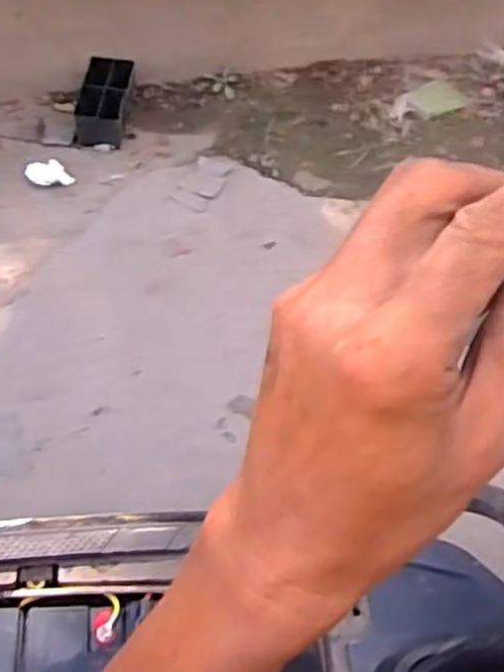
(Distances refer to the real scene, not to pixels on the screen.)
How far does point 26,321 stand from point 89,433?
242mm

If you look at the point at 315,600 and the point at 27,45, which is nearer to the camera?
the point at 315,600

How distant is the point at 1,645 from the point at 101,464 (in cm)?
48.1

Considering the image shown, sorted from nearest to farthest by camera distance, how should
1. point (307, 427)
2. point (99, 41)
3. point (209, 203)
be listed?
point (307, 427)
point (209, 203)
point (99, 41)

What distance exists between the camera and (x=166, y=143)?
4.897 feet

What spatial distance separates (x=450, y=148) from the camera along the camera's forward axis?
1553 millimetres

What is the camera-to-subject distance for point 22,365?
111.3 cm

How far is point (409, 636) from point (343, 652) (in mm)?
52

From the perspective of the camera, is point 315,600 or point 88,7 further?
point 88,7

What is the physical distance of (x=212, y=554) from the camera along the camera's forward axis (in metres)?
0.272

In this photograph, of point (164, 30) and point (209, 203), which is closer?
point (209, 203)

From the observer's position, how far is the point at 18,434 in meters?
1.036

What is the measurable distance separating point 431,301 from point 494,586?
1.438 ft

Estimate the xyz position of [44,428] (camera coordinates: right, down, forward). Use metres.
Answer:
(-0.287, 0.128, 1.047)

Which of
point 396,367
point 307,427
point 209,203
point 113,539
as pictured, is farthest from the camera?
point 209,203

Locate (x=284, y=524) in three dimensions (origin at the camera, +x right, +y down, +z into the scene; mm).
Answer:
(10, 60, 243)

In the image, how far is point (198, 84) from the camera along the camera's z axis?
63.58 inches

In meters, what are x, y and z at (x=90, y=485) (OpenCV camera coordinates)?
(-0.219, 0.202, 1.023)

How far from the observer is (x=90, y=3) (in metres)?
1.430

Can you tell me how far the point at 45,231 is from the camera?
1.319 metres

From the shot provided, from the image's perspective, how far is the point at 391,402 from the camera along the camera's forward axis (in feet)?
0.672

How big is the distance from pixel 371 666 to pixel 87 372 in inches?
25.52

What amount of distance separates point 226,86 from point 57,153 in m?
0.397
